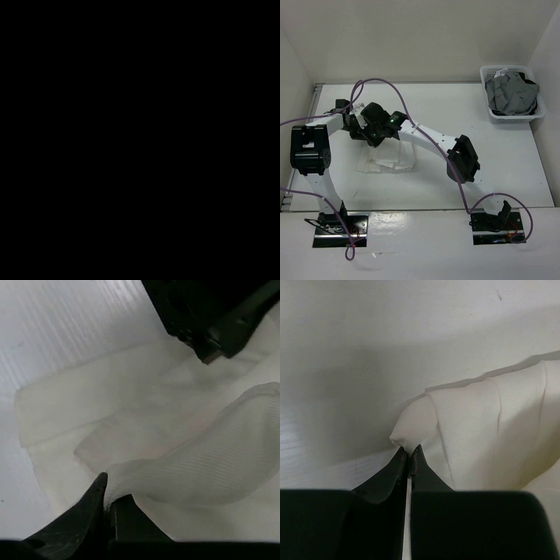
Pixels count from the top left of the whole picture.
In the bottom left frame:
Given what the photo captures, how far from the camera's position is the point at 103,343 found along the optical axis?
0.842ft

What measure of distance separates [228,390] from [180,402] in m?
0.035

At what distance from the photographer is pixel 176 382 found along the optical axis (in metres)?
0.254

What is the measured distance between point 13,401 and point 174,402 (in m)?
0.127

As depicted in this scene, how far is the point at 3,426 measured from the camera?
10.68 inches

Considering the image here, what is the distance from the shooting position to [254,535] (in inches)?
9.83

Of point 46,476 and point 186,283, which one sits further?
point 46,476

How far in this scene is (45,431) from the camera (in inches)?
10.54

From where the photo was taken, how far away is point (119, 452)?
0.263 meters

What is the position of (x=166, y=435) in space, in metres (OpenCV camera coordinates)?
(0.020, 0.012, 0.259)

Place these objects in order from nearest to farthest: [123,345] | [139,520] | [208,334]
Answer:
1. [139,520]
2. [208,334]
3. [123,345]

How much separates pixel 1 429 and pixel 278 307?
22.7 cm

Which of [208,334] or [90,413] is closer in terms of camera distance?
[208,334]

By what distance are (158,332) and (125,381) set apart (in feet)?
0.140

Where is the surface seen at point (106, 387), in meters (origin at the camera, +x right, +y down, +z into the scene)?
(-0.026, -0.024, 0.260)

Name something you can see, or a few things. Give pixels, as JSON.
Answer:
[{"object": "clothing", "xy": [231, 448]}]

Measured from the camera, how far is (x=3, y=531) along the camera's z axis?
280 mm

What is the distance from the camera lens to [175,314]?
15.7 cm
